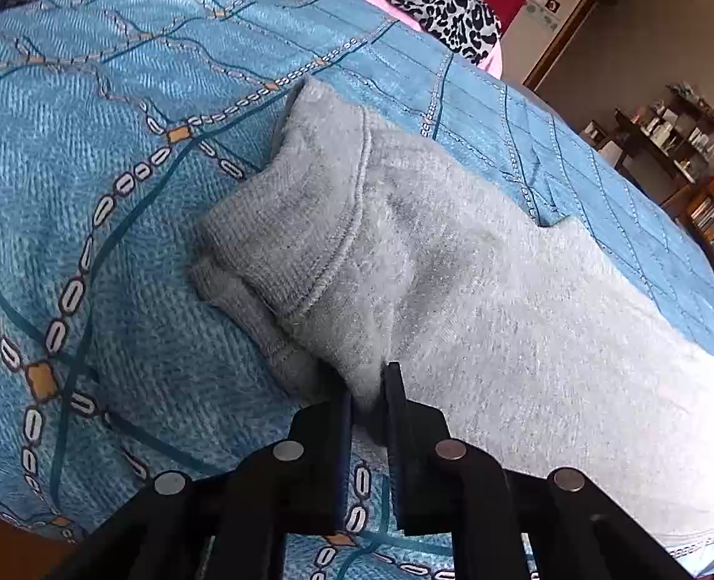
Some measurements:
**Question:** How far is the spot at (364, 277) from me, looking through this camera, in cm?
**Answer:** Approx. 12.9 cm.

**Question:** Verify: the grey pants near (495, 303) has smaller depth from the camera than the ribbed cuffs near (270, 234). Answer yes or no.
**Answer:** No.

**Question:** Say the depth of the spot at (671, 203). In cm, please.
**Answer:** Approx. 205.4 cm.

